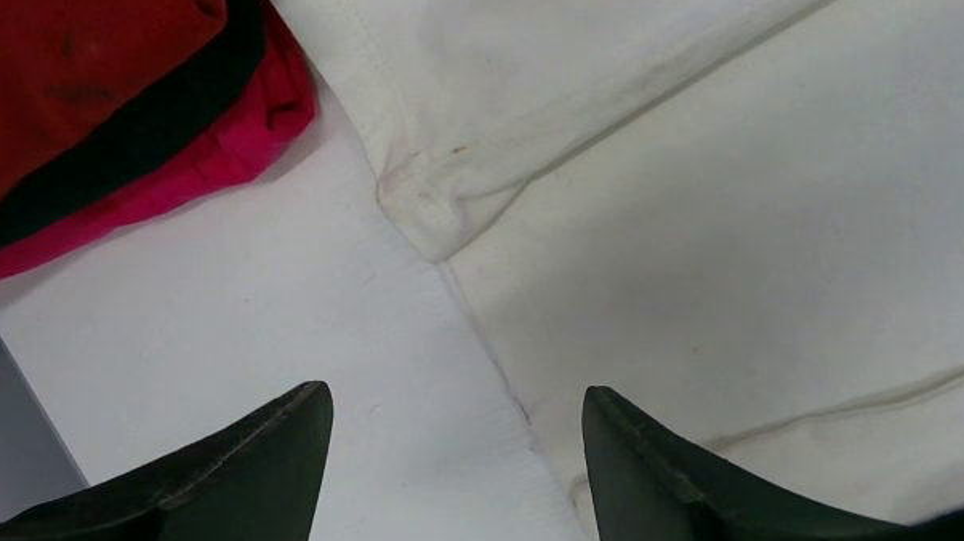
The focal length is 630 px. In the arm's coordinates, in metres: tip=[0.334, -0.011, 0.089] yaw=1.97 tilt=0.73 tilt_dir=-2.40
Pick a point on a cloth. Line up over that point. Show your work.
Cloth: pixel (85, 15)
Spot straight below the gripper: (526, 331)
Error right in the image ≈ -0.094 m
Error up in the image ≈ 0.091 m
Image right, in the arm's axes = (cos(yaw), sin(yaw)) = (cos(1.97), sin(1.97)) = (-0.389, 0.921)
Image up, in the arm's axes = (-sin(yaw), cos(yaw)) = (-0.921, -0.389)
Move = error right × image right + error up × image up = -0.094 × (-0.389, 0.921) + 0.091 × (-0.921, -0.389) = (-0.047, -0.122) m
Goal = tip + move = (0.334, -0.011) + (-0.047, -0.122) = (0.287, -0.133) m
Distance to move = √((-0.047)² + (-0.122)²) = 0.131 m
Lined up already (within 0.02 m)? 0.131 ≥ 0.02, so no
